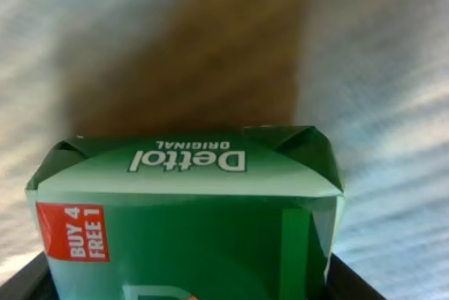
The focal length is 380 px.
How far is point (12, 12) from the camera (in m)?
0.078
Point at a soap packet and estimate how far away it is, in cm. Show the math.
Location: (189, 223)
Opposite edges: (39, 226), (335, 226)
Span in the image = 335 − 39 = 296 px
Real span ≈ 5.0 cm
Depth = focal length × real span ÷ span in the image = 380 × 5.0 ÷ 296 = 6.4 cm
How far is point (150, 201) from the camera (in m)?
0.061
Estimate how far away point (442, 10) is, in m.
0.070
